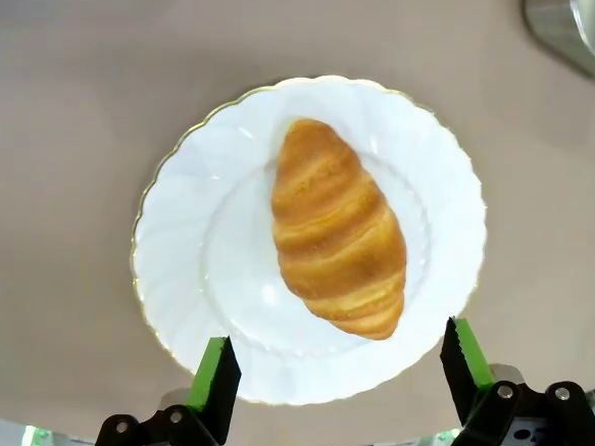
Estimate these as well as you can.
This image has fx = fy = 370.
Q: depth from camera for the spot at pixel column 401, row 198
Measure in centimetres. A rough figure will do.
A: 21 centimetres
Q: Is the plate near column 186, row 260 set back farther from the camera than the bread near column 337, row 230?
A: yes
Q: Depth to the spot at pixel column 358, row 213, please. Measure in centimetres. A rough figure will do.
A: 17 centimetres
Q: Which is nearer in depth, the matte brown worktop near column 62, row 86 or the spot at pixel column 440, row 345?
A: the matte brown worktop near column 62, row 86
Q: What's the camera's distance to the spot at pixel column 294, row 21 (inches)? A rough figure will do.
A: 7 inches
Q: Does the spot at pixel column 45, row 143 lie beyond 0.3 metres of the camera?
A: no
